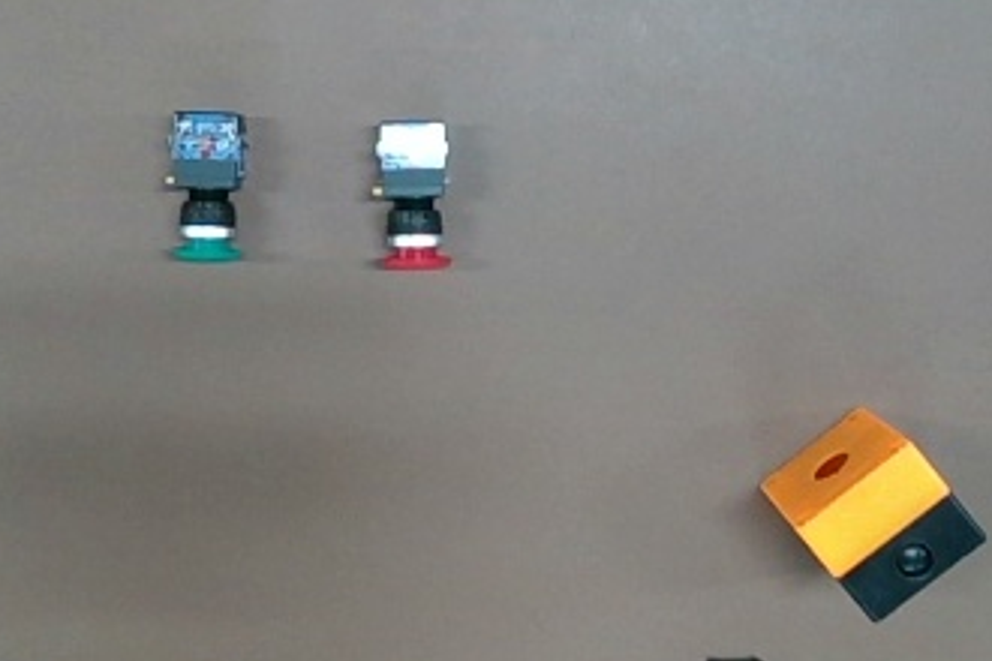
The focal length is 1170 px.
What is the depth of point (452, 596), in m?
0.663
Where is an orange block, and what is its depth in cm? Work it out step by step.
Location: (864, 482)
Edges: (798, 532), (912, 444)
Size in pixels = √((912 − 798)² + (532 − 444)²) = 144 px
True size ≈ 7.1 cm
Depth = focal length × true size / size in pixels = 1170 × 7.1 / 144 = 57.7 cm
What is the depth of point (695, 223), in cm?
63.3
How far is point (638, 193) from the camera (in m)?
0.632
